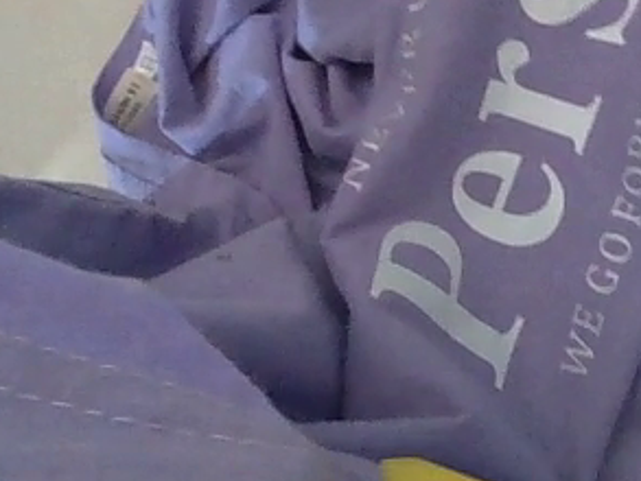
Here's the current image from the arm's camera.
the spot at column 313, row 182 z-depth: 31.7 cm
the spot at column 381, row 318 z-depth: 24.6 cm
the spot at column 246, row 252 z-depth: 25.7 cm
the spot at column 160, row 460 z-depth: 7.9 cm
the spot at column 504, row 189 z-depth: 24.5 cm
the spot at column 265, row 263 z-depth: 25.4 cm
